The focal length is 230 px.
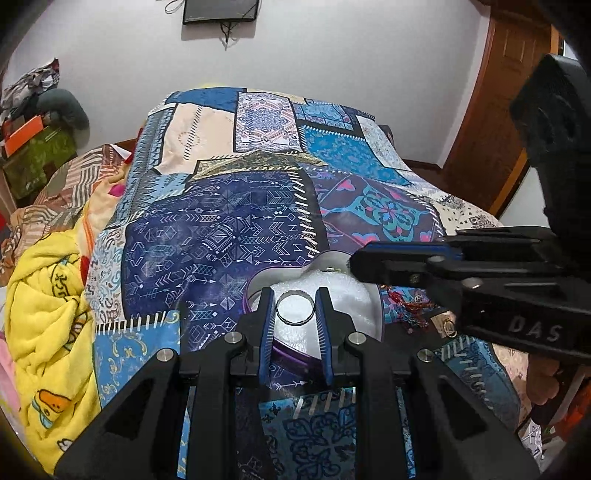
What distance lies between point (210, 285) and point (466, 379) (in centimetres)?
24.1

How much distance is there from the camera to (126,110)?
36.22 inches

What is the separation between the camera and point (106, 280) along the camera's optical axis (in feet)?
0.576

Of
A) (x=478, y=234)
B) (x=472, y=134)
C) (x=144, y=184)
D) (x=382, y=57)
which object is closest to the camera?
(x=478, y=234)

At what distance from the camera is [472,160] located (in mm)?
1449

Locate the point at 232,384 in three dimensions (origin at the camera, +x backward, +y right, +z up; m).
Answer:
(-0.063, -0.022, -0.049)

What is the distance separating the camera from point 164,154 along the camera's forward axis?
36.9cm

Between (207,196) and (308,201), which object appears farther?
(308,201)

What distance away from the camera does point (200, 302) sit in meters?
0.161

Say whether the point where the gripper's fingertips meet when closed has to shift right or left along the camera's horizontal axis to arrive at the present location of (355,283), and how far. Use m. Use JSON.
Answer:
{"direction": "right", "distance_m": 0.045}

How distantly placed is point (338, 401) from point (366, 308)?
0.226 feet

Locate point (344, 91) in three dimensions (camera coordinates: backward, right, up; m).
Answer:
(-1.248, 0.312, 0.969)

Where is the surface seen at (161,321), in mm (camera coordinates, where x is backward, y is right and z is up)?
(-152, -110, -68)

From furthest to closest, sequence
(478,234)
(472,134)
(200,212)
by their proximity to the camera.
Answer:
(472,134), (200,212), (478,234)

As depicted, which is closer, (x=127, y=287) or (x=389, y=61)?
(x=127, y=287)

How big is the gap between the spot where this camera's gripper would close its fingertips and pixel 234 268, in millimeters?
77

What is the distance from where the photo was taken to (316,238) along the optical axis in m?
0.227

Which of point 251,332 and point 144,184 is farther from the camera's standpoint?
point 144,184

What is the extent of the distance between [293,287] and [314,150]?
1.500 feet

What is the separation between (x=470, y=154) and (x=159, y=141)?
2.177 meters

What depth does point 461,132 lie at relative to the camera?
4.930 feet

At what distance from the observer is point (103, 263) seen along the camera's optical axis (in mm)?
185

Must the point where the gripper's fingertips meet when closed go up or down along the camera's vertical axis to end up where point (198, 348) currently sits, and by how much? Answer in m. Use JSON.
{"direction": "down", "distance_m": 0.043}

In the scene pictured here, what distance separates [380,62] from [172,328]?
1711 mm

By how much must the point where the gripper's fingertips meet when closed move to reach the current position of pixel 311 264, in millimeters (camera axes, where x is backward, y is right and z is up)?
(-46, 12, 14)

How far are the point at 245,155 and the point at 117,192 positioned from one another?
285mm

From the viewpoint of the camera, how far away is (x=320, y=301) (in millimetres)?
107
